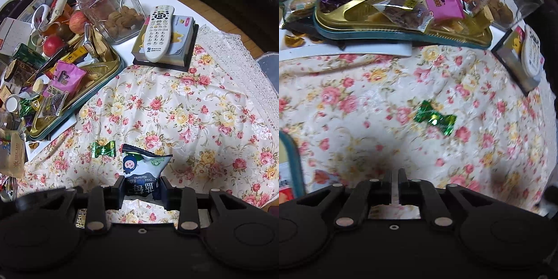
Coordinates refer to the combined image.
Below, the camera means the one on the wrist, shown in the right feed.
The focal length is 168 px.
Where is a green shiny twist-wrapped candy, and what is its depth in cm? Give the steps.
Position in the image: (434, 119)
Opposite edges: (417, 109), (454, 127)
Span in pixels = sqrt((454 - 417)**2 + (127 - 109)**2) = 41 px
Physical span ~ 5.7 cm
Distance from the camera = focal length * physical span / span in pixels = 168 * 5.7 / 41 = 23.4 cm
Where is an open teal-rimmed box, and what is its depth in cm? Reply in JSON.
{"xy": [292, 153], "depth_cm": 17.8}
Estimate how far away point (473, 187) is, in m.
0.23
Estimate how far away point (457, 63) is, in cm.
22.2
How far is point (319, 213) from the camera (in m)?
0.06
